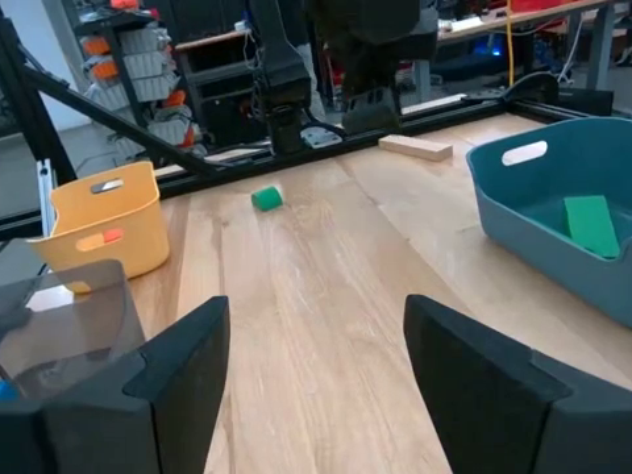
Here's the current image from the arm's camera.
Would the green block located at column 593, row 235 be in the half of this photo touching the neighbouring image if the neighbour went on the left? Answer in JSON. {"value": "no"}
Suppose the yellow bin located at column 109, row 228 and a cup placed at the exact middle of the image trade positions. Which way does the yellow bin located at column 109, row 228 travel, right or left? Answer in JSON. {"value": "right"}
